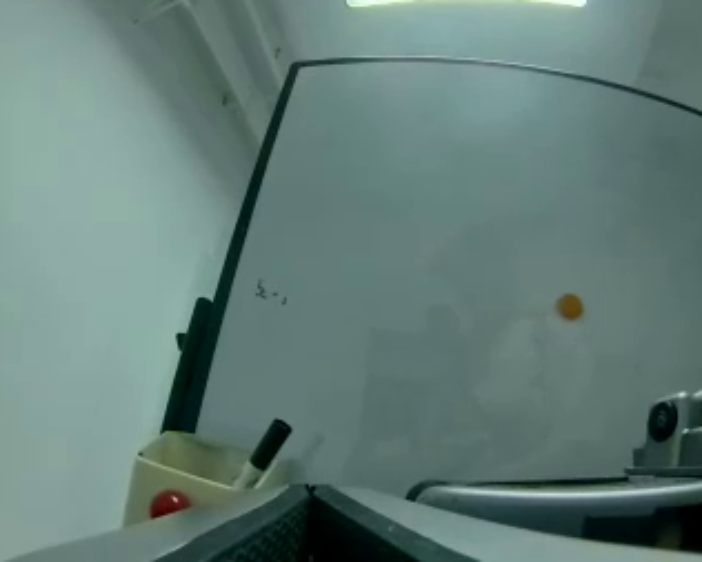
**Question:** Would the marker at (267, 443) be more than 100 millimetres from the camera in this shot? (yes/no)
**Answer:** Yes.

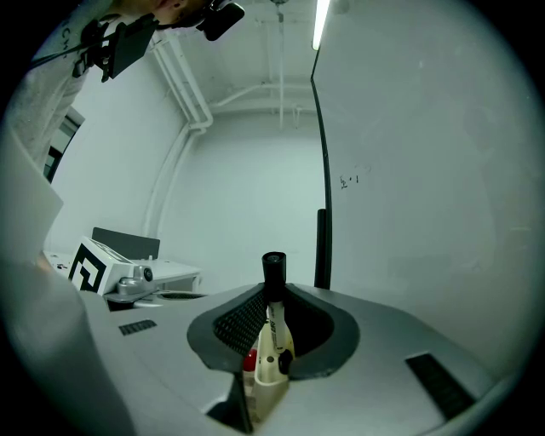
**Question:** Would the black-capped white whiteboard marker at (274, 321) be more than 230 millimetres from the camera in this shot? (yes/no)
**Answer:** No.

